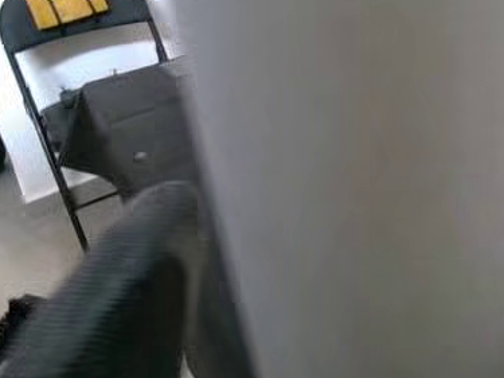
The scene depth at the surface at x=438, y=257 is 6 cm.
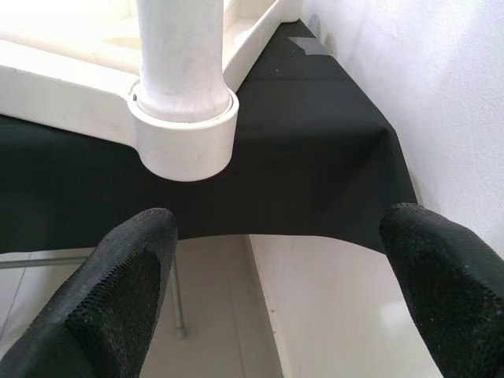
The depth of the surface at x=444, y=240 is 7 cm.
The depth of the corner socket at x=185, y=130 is 18 cm.
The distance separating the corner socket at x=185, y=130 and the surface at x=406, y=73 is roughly 25 cm.
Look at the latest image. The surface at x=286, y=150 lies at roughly 27 cm from the camera.
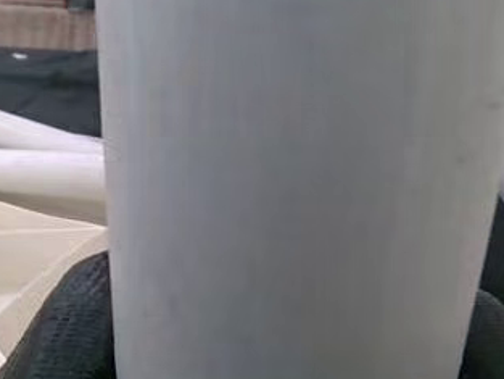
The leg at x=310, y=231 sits 5 cm from the camera.
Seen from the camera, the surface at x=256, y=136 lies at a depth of 5 cm.
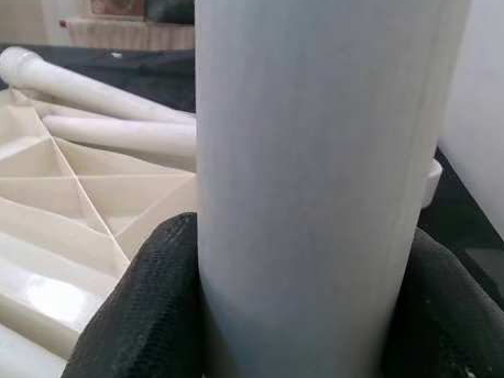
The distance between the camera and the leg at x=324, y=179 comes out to 6 cm.
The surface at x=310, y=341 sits 7 cm from the camera.
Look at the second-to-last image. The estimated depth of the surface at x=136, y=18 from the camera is 5 cm.
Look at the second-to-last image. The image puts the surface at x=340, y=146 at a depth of 5 cm.
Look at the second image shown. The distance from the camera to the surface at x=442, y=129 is 27 cm.
